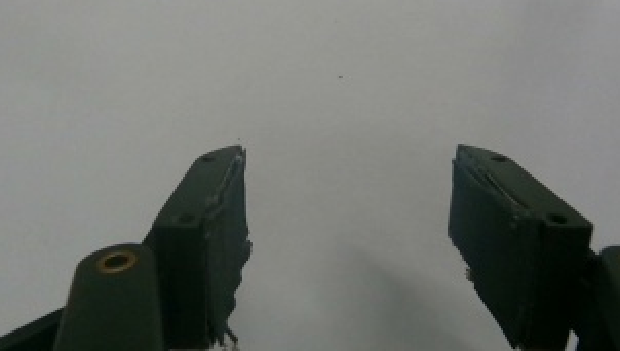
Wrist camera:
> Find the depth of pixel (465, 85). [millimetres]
The camera is 179 millimetres from pixel (465, 85).
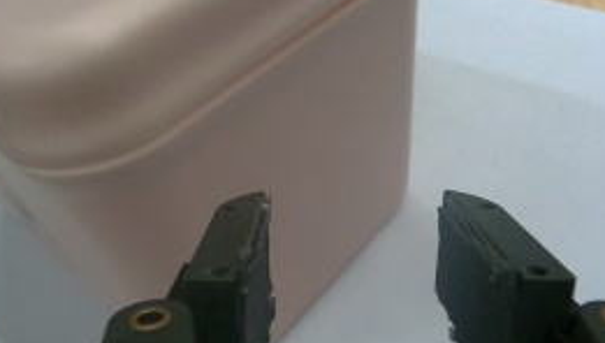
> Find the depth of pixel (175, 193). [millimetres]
The camera is 137 millimetres from pixel (175, 193).
